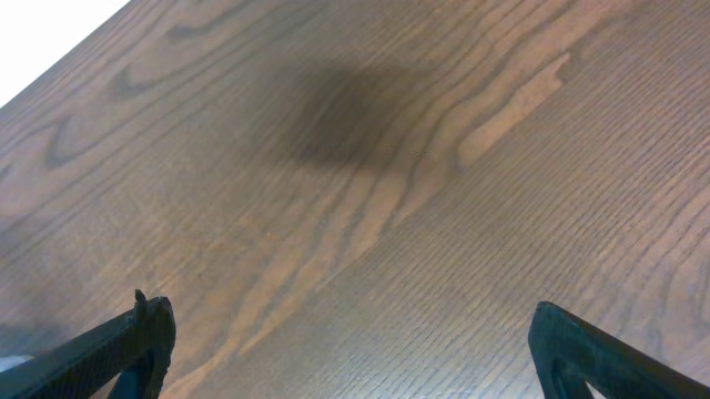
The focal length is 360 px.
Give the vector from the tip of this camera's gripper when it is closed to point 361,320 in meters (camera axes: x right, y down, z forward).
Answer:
(0.007, 0.055, 0.168)

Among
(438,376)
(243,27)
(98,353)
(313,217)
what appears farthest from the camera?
(243,27)

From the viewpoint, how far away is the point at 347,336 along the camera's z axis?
0.859ft

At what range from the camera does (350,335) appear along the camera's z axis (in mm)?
262

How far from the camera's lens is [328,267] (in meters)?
0.274

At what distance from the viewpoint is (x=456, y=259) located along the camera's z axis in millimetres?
261

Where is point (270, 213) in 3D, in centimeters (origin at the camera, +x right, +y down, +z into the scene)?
(-6.6, 1.3, 29.1)

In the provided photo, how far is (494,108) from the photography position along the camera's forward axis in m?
0.280

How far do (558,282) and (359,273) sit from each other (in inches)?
5.46

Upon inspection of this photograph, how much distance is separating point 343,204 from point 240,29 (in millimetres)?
196

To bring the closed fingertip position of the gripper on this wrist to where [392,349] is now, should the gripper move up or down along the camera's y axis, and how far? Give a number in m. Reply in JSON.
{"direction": "down", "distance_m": 0.073}

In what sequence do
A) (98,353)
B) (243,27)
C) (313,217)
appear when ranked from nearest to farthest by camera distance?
(98,353), (313,217), (243,27)

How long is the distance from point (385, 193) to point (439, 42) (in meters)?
0.136

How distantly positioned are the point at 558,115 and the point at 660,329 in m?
0.159

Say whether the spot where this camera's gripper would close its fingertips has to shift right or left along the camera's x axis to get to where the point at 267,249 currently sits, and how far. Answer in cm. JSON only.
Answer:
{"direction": "left", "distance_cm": 6.6}

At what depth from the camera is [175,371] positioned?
27.7 cm

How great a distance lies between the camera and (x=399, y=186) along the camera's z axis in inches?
10.97

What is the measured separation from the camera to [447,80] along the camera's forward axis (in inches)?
11.44

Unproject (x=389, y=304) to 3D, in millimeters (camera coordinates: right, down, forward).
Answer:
(28, 77, 262)

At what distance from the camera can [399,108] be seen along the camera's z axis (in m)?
0.292

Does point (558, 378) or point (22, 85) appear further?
point (22, 85)

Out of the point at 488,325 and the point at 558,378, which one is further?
the point at 488,325

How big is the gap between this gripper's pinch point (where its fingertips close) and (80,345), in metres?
0.058

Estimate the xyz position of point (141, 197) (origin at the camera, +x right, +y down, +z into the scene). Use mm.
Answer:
(-184, 0, 314)

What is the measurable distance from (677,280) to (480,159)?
0.490 feet

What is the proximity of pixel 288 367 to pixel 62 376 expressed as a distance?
0.734 feet

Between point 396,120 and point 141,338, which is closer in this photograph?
point 141,338
